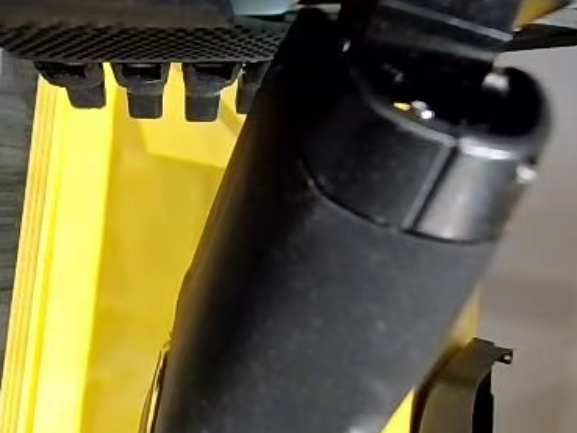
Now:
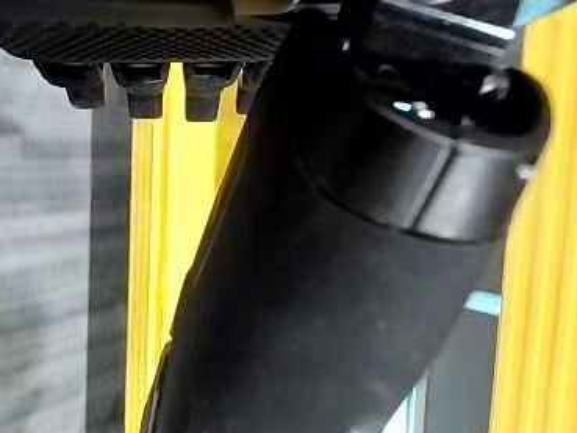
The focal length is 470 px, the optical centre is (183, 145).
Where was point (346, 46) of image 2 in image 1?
on the gripper
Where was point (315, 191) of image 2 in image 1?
on the gripper
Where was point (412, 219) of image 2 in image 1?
on the gripper
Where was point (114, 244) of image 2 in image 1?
out of view
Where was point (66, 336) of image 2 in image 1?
out of view
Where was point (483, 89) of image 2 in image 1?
on the gripper
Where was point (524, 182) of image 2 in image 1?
on the gripper
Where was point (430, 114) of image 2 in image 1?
on the gripper
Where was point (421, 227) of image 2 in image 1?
on the gripper
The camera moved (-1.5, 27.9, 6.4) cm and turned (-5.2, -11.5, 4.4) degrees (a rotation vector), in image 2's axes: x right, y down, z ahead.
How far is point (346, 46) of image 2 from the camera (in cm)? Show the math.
In image 1: it moves with the camera, so can't triangulate
Depth ~ 6.1 cm
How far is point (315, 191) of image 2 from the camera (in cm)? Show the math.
In image 1: it moves with the camera, so can't triangulate
Depth ~ 6.3 cm
